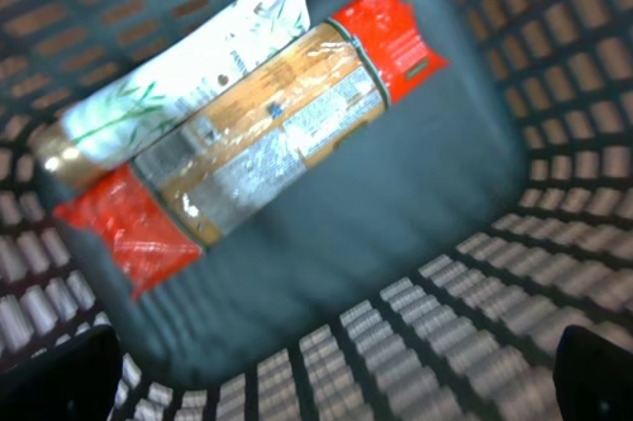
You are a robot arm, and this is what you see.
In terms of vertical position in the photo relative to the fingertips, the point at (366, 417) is further down.
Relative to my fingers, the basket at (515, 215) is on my right.
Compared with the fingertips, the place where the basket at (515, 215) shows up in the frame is higher.
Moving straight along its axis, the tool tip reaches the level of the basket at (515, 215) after 8.8 inches.
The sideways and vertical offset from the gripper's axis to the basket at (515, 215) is 5.9 inches right and 3.3 inches down.
